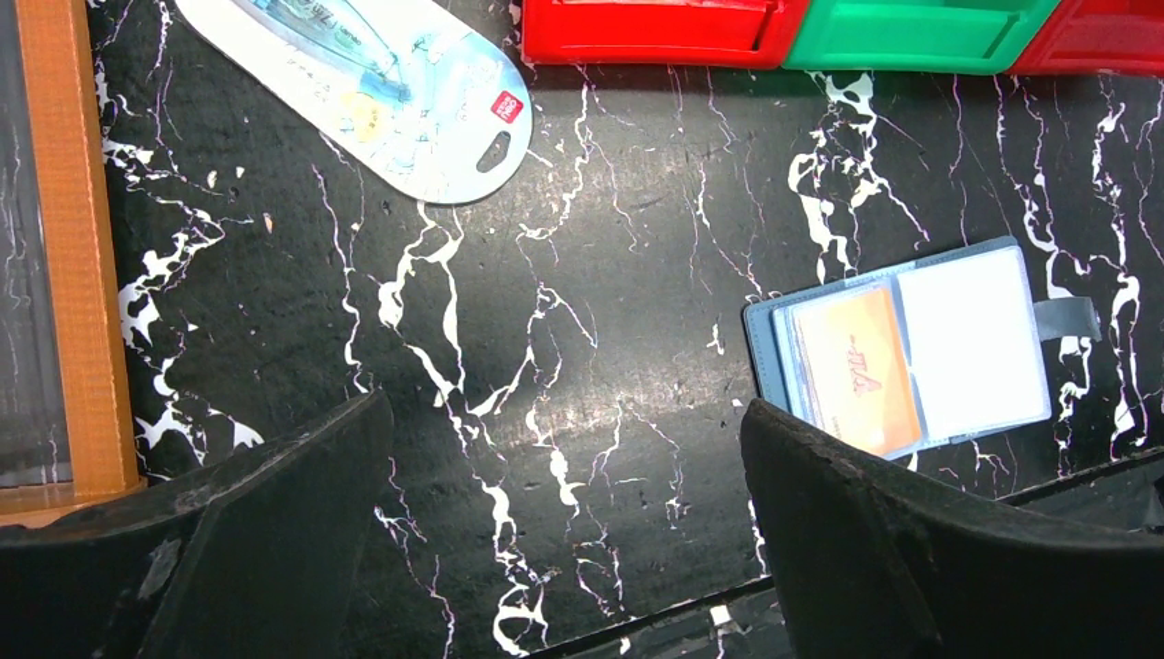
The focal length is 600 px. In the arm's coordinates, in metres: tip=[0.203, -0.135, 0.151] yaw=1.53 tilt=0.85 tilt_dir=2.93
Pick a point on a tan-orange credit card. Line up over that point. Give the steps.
Tan-orange credit card: at (850, 332)
Going straight down, the gripper lands at: (509, 360)
Error right in the image ≈ 0.175 m
Error up in the image ≈ 0.013 m
Image right, in the arm's axes = (cos(yaw), sin(yaw)) = (cos(1.53), sin(1.53)) = (0.041, 0.999)
Image up, in the arm's axes = (-sin(yaw), cos(yaw)) = (-0.999, 0.041)
Move = error right · image right + error up · image up = 0.175 · (0.041, 0.999) + 0.013 · (-0.999, 0.041) = (-0.006, 0.175) m
New position = tip + move = (0.203, -0.135) + (-0.006, 0.175) = (0.197, 0.040) m
Length of the move = √((-0.006)² + 0.175²) = 0.175 m
Already lined up (within 0.02 m)? 0.175 ≥ 0.02, so no
